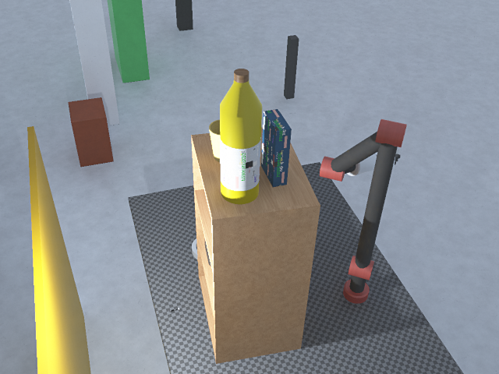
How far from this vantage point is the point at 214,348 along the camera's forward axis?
1.633 m

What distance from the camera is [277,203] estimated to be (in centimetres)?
129.4

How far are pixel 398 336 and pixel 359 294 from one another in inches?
6.53

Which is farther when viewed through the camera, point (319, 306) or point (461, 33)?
point (461, 33)

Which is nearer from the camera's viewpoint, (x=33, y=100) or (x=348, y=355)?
(x=348, y=355)

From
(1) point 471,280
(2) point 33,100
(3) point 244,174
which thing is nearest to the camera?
(3) point 244,174

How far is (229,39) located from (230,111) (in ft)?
11.964

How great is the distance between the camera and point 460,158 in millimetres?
3446

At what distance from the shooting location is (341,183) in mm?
3237

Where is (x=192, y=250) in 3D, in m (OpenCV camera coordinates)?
(-0.190, 0.213, 1.908)

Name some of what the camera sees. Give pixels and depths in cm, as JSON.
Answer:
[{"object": "box", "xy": [275, 147], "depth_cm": 126.3}]

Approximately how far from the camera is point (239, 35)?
4692mm

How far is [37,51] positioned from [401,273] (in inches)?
128.01

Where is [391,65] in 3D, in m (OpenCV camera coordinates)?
(1.083, -0.934, 4.352)

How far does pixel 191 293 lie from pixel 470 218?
1.849 metres

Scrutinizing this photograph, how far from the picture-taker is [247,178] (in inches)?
49.04

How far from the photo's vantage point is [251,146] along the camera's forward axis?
1.193 meters

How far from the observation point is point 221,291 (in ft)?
4.621
